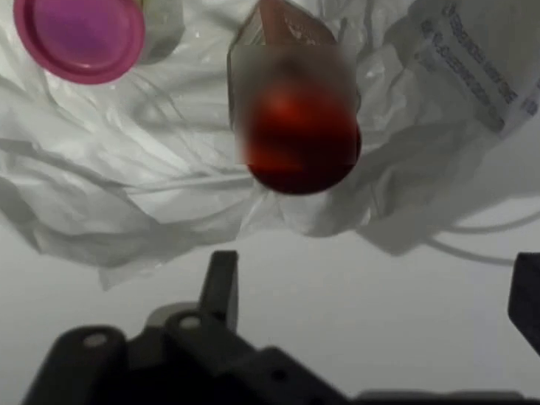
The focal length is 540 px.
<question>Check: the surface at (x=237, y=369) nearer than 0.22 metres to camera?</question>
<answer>Yes.</answer>
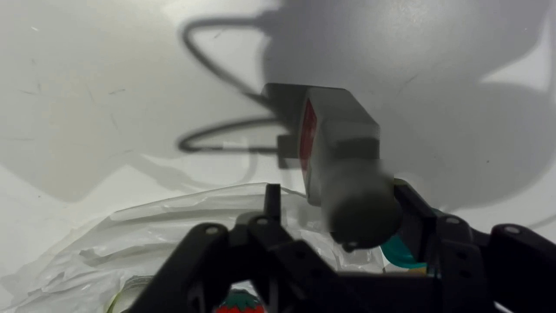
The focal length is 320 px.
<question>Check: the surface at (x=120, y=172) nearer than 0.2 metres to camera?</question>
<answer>No.</answer>
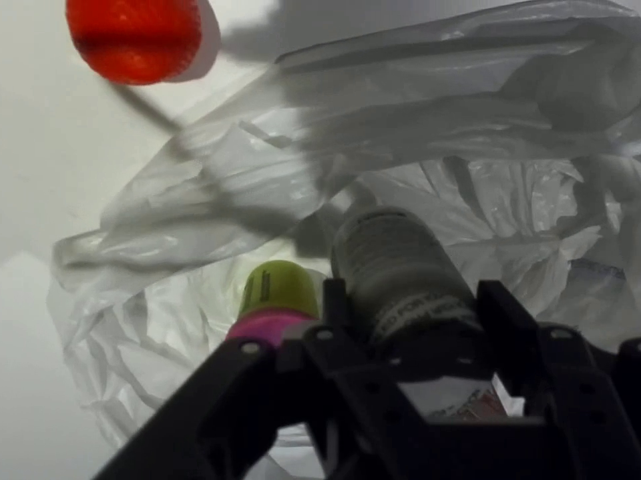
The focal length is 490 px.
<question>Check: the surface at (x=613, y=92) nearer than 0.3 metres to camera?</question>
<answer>Yes.</answer>
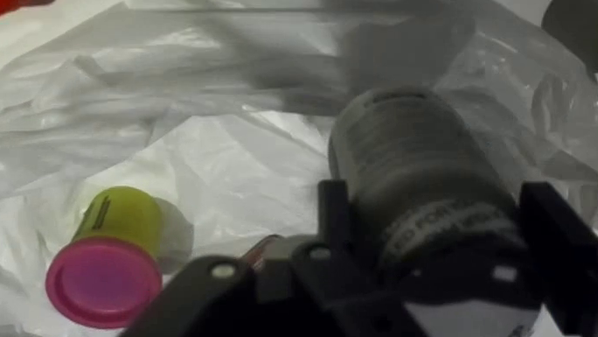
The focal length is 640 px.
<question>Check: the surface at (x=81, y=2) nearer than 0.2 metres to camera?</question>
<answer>No.</answer>
